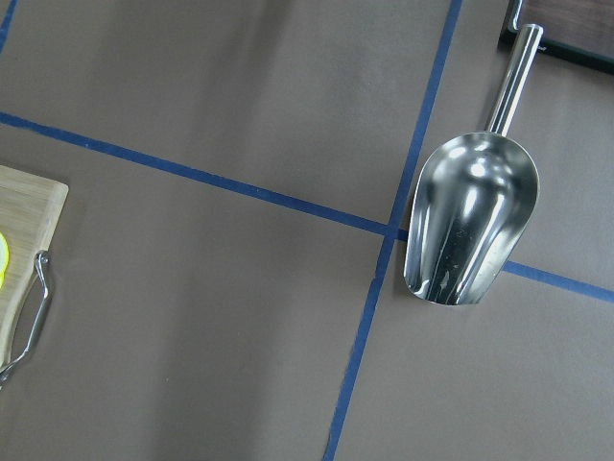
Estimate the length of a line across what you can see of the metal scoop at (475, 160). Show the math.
Real size ≈ 8.5 cm
Edge pixels: (442, 145), (538, 188)
Size in the image = sqrt((538 - 442)^2 + (188 - 145)^2) = 105 px
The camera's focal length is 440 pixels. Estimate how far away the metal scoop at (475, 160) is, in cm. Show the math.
Depth = focal length * real size / size in the image = 440 * 8.5 / 105 = 35.6 cm
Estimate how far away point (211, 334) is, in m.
0.389
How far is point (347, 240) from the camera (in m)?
0.397
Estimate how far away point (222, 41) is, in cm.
41.5
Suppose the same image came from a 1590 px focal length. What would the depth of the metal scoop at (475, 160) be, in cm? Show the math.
Depth = focal length * real size / size in the image = 1590 * 8.5 / 105 = 128.7 cm
